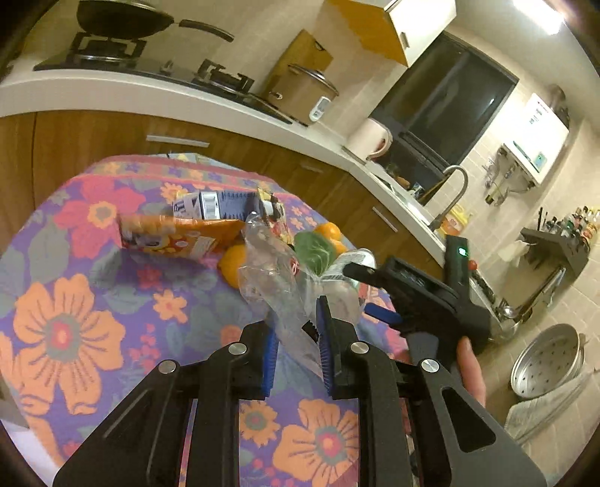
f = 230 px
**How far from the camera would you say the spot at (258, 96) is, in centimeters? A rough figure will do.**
around 97 centimeters

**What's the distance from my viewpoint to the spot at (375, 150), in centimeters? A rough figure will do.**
around 109 centimeters

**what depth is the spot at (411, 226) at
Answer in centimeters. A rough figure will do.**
around 85 centimeters

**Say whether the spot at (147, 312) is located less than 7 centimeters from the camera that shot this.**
no

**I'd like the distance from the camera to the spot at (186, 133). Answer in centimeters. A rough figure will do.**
around 38 centimeters

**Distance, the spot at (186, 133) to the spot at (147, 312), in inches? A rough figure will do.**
around 14 inches

